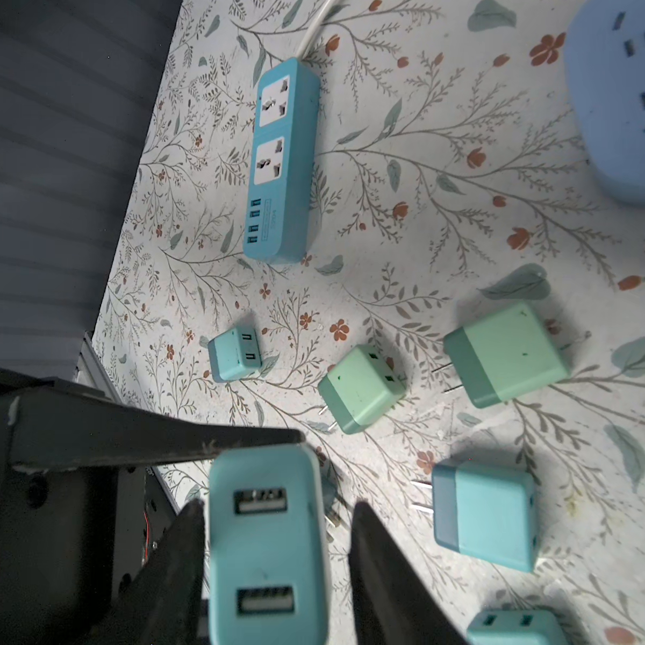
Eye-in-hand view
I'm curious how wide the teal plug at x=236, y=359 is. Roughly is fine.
Approximately 50 mm
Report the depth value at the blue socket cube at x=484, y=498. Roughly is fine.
Approximately 185 mm
